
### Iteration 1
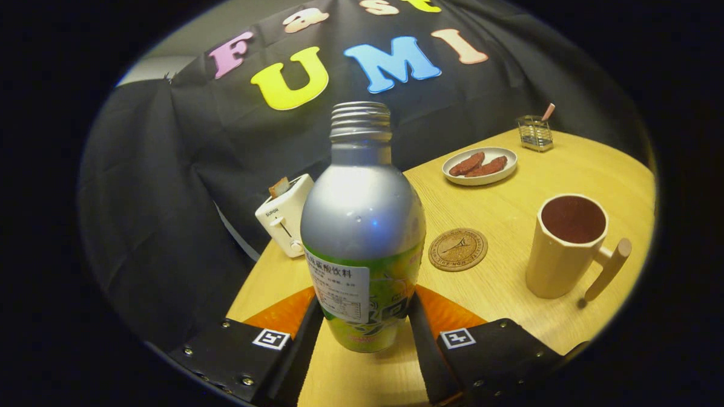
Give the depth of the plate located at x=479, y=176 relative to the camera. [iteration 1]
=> 37.1cm
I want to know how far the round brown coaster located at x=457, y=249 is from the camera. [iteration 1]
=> 25.4cm

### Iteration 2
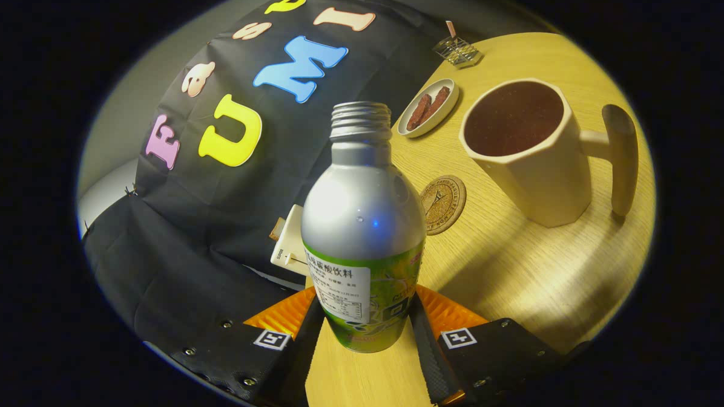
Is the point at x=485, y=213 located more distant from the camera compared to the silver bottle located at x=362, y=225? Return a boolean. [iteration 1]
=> True
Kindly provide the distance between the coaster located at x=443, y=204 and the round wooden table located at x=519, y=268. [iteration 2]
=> 14.6cm
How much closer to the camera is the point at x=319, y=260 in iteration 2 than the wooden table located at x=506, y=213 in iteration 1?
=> 18.6cm
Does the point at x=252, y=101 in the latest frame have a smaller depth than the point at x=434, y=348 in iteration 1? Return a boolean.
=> False
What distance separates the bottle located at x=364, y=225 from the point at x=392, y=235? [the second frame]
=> 1.2cm
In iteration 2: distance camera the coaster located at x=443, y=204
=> 25.1cm
